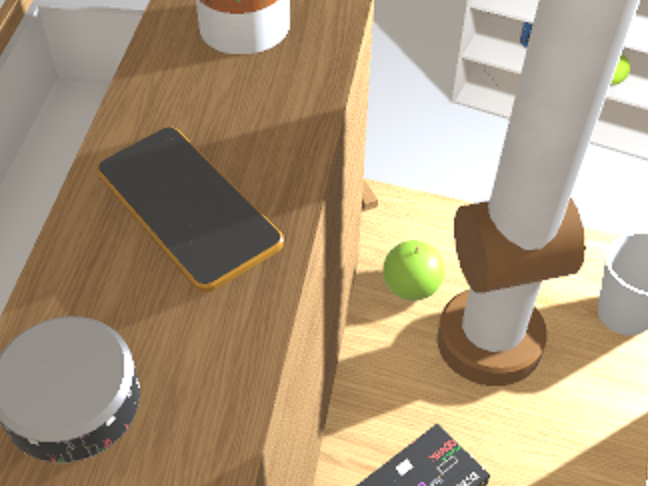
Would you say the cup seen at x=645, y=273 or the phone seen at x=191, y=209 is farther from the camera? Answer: cup
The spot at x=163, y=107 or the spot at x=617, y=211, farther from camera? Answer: spot at x=617, y=211
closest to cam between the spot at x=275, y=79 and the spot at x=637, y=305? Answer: spot at x=275, y=79
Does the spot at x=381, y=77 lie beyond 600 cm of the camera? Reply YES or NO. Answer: NO
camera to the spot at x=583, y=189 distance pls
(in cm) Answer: 226
